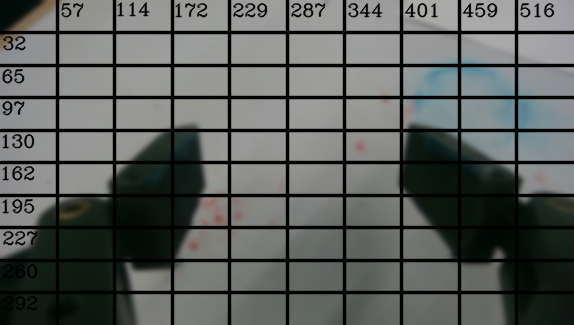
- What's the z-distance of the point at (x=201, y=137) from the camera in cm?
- 17.0 cm
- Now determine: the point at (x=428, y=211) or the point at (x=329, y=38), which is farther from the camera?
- the point at (x=329, y=38)
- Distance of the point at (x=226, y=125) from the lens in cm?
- 16.9 cm
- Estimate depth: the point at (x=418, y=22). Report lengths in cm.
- 16.4 cm
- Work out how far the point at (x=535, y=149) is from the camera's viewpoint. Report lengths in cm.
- 11.8 cm
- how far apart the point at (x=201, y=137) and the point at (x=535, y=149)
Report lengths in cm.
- 15.9 cm
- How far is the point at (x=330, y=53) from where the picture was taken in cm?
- 17.2 cm
